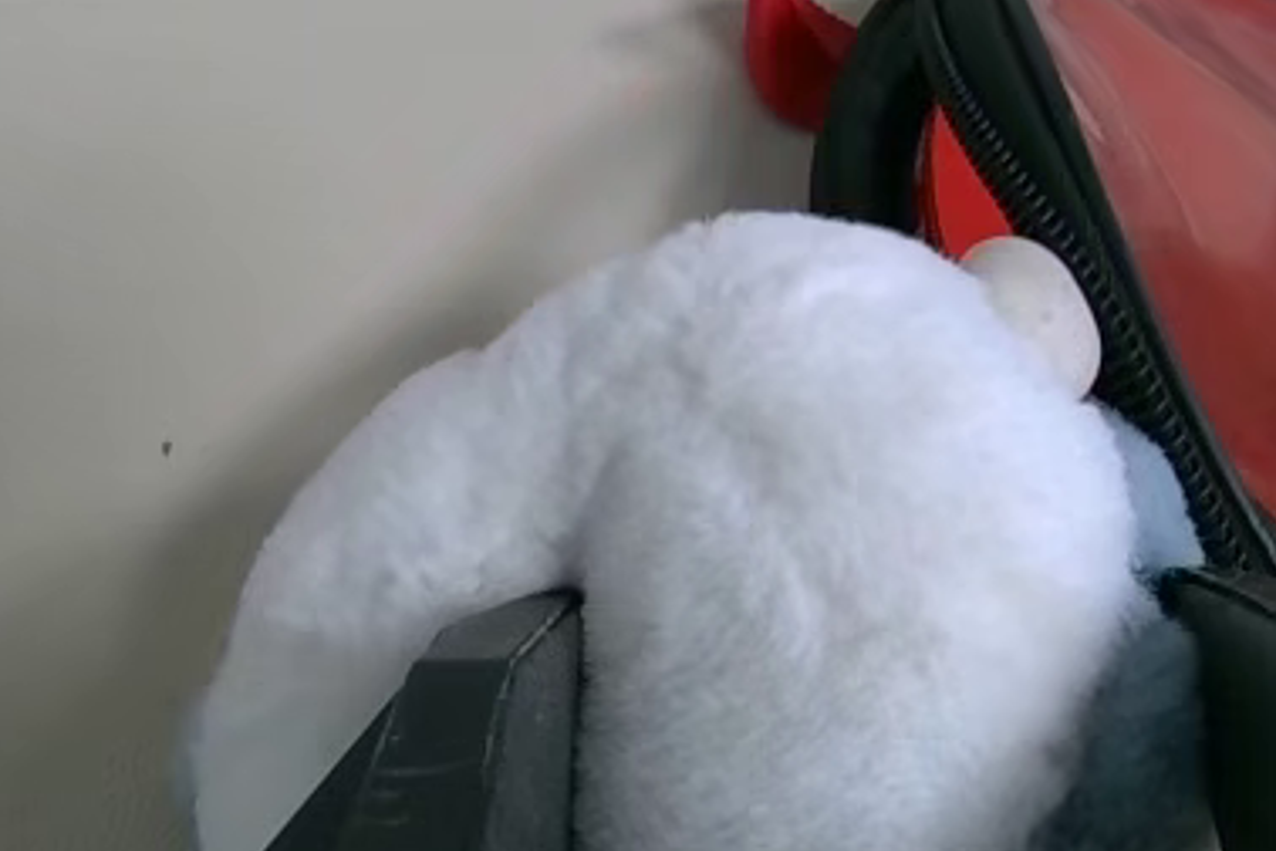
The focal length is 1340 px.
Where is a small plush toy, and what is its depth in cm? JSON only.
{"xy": [784, 673], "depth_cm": 8.7}
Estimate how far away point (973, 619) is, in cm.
8.8
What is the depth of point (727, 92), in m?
0.194
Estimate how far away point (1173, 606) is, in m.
0.100
